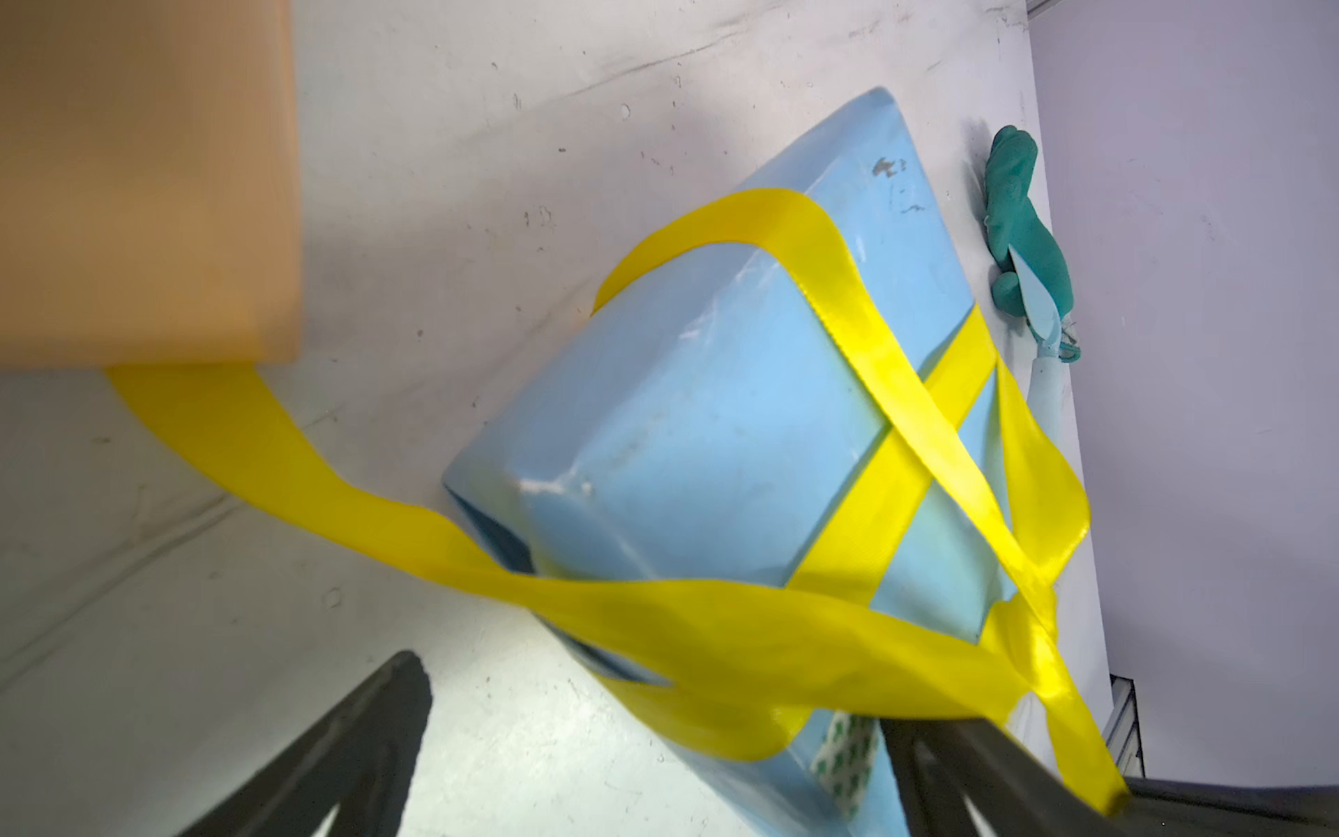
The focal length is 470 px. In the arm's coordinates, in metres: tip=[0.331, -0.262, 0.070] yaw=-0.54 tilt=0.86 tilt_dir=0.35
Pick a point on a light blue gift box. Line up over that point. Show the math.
Light blue gift box: at (676, 455)
Where the gripper would land: (552, 623)
Gap right in the image ≈ -0.016 m (measured parallel to the ground, though from here the point appears right of the landing spot)
Gap up in the image ≈ 0.040 m
Image right, in the arm's axes = (cos(yaw), sin(yaw)) = (cos(-0.54), sin(-0.54)) = (0.858, -0.514)
Image up, in the arm's axes = (-sin(yaw), cos(yaw)) = (0.514, 0.858)
Move = gap right × image right + gap up × image up = -0.016 × (0.858, -0.514) + 0.040 × (0.514, 0.858) = (0.007, 0.043) m
New position = tip + move = (0.331, -0.262) + (0.007, 0.043) = (0.338, -0.219) m
Length of the move = √(0.007² + 0.043²) = 0.044 m
Lined up before the move (within 0.02 m)? 0.044 ≥ 0.02, so no
